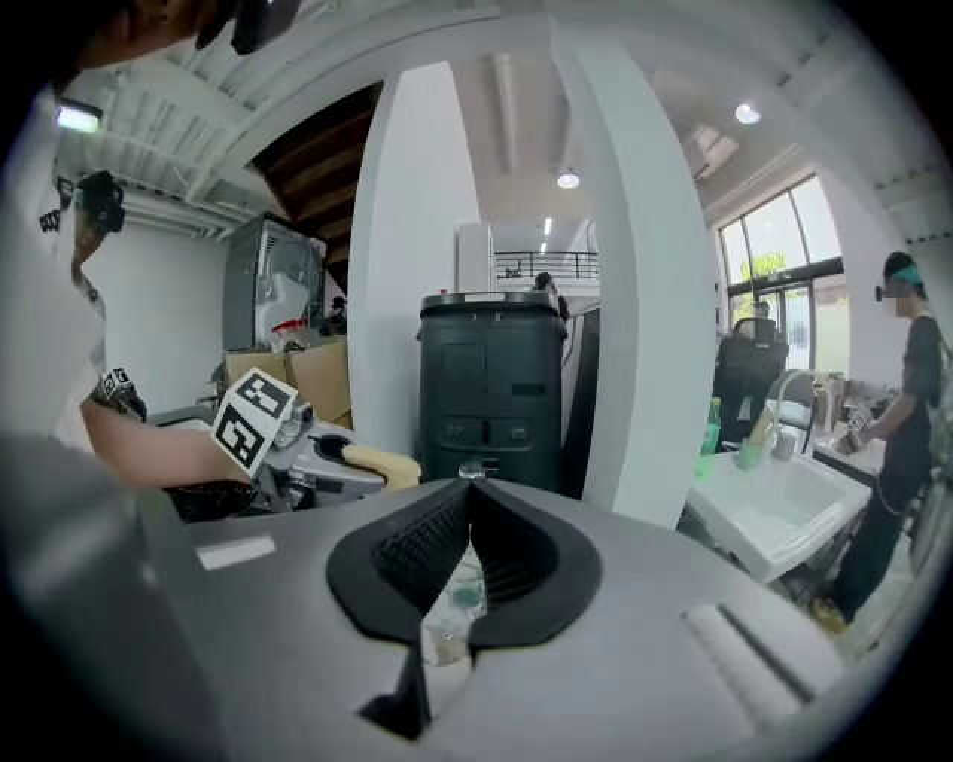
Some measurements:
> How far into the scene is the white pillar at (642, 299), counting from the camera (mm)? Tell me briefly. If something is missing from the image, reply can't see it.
Somewhere near 376 millimeters.
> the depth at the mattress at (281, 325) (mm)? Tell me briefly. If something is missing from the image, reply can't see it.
can't see it
